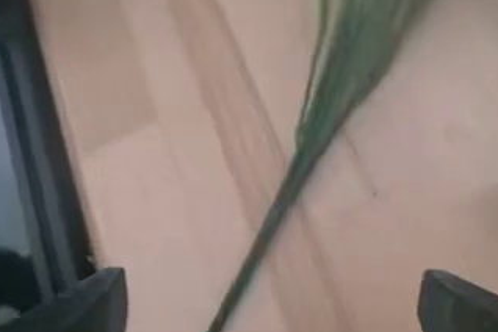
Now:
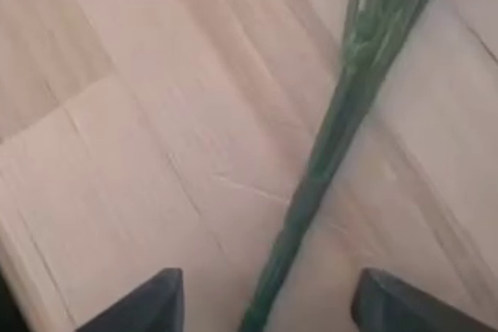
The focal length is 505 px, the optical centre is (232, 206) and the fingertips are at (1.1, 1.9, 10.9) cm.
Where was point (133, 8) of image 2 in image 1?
[175, 90]
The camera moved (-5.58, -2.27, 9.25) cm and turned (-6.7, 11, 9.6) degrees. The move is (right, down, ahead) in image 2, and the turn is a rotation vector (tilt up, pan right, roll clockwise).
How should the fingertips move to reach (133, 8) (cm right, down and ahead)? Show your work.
Match in image 1: (175, 90)
Lens distortion: small
Corrected for the turn = (175, 90) rotated by (6.7, -11, -9.6) degrees = (44, 40)
Shift in x = 44 - 133 = -89 px
Pixels from centre = 44 - 232 = -188 px
Depth = (focal length * move right - pixels from centre * move ahead) / shift = (505 * (-5.58) - (-188) * 9.25) / (-89) = (-2817.9 - (-1739)) / (-89) = -1078.9 / (-89) = 12.1 cm
Right of the camera = (x - centre x) * depth / focal length = (133 - 232) * 12.1 / 505 = -2.4 cm
Down from the camera = (y - centre y) * depth / focal length = (8 - 206) * 12.1 / 505 = -4.7 cm
From the fingertips = (right, down, depth) - fingertips = (-2.4, -4.7, 12.1) - (1.1, 1.9, 10.9) = (-3.5, -6.6, 1.2) cm
Between the fingers? no
